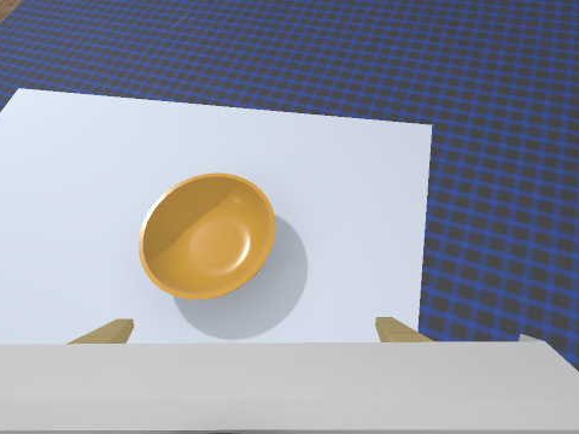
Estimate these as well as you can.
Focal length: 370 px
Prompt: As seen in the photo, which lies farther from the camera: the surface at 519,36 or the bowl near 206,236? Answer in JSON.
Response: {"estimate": "surface at 519,36"}

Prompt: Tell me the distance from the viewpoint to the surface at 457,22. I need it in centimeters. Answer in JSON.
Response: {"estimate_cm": 34.8}

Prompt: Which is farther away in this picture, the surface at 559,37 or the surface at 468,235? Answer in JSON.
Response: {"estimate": "surface at 559,37"}

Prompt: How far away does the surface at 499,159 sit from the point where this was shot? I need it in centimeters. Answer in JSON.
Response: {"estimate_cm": 27.4}

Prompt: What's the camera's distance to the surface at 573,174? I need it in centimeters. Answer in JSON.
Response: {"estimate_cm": 26.3}

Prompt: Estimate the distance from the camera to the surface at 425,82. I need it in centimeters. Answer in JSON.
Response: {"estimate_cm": 31.7}

